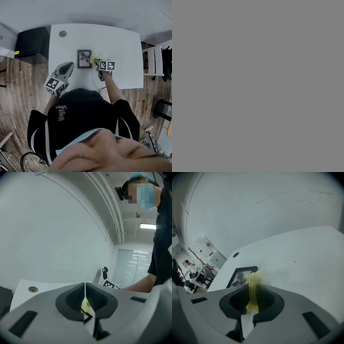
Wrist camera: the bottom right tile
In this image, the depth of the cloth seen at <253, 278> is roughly 108 mm.
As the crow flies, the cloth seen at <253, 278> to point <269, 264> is 101 mm.
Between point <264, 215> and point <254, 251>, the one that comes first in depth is point <254, 251>.
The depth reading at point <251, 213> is 436 mm.
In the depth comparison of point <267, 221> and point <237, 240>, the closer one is point <267, 221>.
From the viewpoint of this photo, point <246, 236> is 633 mm away.
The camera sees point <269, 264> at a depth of 191 mm.
